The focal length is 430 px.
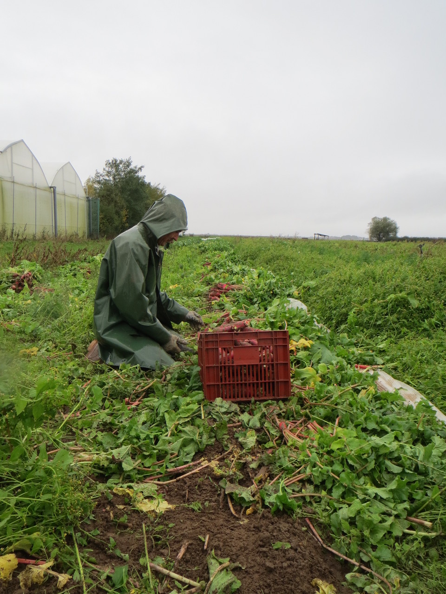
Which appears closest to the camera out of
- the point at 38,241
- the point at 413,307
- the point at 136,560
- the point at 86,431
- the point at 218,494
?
the point at 136,560

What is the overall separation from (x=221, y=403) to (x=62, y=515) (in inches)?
52.7

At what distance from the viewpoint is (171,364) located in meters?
3.66

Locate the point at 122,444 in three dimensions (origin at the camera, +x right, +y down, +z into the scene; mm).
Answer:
(-596, 876, 2523)

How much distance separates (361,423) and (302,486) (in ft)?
2.07

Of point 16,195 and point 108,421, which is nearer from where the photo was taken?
point 108,421

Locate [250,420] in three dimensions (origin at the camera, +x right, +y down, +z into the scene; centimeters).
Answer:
(18, 82, 282)

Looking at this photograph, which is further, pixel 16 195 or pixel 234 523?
pixel 16 195

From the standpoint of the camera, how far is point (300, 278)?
8672 mm

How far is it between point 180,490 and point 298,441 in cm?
74

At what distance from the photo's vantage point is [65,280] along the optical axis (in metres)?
7.90

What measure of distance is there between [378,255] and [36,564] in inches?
464

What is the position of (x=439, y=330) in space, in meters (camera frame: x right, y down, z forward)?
(2.54, 0.39, 4.99)

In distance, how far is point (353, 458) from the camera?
7.47 ft

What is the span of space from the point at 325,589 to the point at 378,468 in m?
0.76

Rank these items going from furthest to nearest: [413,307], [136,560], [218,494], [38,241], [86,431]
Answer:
[38,241] → [413,307] → [86,431] → [218,494] → [136,560]

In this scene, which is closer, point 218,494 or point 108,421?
point 218,494

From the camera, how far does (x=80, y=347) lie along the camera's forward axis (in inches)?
169

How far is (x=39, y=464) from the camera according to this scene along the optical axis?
183cm

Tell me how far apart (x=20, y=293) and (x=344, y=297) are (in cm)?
505

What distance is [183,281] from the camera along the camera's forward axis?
804 cm

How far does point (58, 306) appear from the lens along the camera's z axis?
17.3 feet

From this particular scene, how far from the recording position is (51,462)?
1.84 meters
